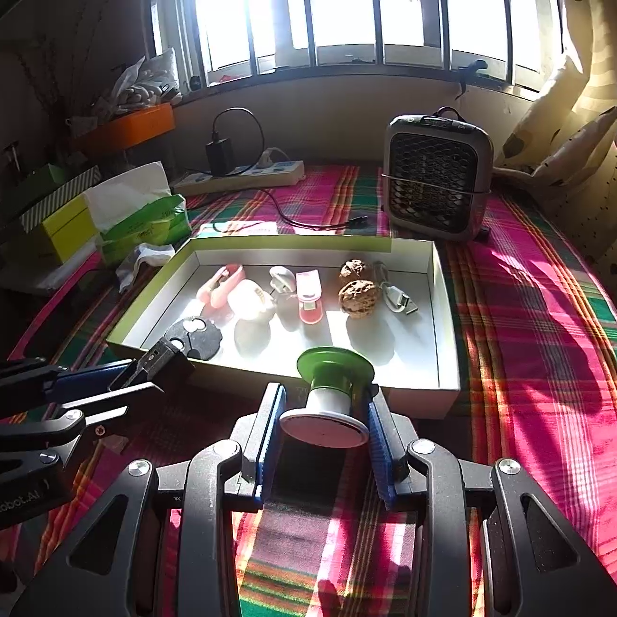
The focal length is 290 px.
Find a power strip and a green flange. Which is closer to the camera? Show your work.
Power strip: pixel (286, 172), depth ~ 44.1 cm
Green flange: pixel (323, 367), depth ~ 11.2 cm
Depths: 11.2 < 44.1
Answer: green flange
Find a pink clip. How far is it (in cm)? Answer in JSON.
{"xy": [307, 281], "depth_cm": 22.3}
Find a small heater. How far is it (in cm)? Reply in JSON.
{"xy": [436, 168], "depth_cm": 24.5}
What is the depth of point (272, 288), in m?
0.257
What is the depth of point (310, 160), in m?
0.575
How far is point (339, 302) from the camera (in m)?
0.214
